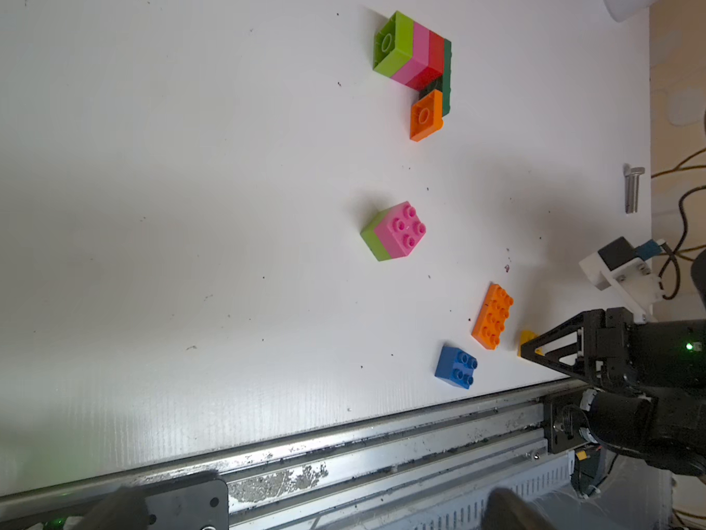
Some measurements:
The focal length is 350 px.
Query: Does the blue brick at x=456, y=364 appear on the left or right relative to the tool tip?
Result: right
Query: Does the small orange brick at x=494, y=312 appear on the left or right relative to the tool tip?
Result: right
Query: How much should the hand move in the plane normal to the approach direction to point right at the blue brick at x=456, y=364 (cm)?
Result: right: 14.3 centimeters / down: 11.4 centimeters
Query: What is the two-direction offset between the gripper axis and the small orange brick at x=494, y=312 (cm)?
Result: right: 20.2 centimeters / down: 9.0 centimeters
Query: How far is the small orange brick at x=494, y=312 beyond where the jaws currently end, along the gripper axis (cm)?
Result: 28.0 centimeters
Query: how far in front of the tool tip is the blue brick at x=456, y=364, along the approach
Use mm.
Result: 221 millimeters
